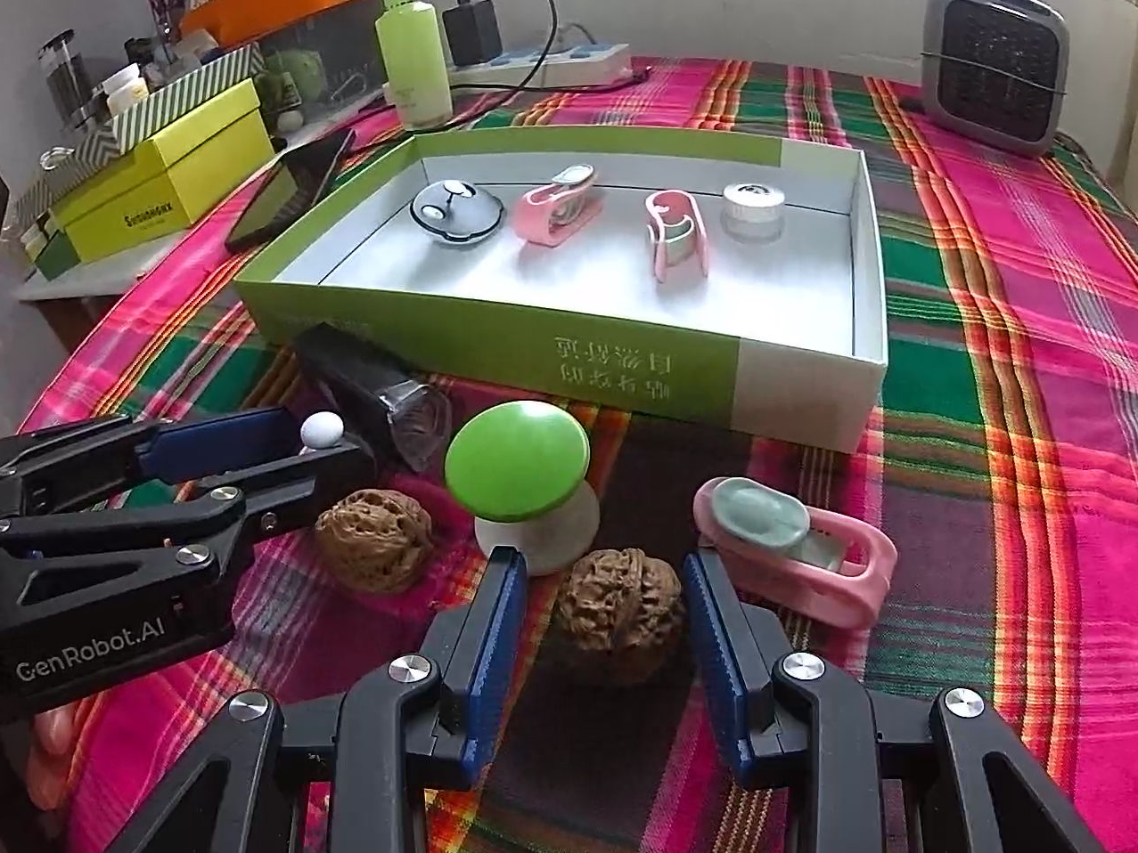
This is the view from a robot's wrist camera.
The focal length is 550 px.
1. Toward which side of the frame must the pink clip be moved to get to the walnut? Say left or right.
left
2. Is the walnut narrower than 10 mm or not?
no
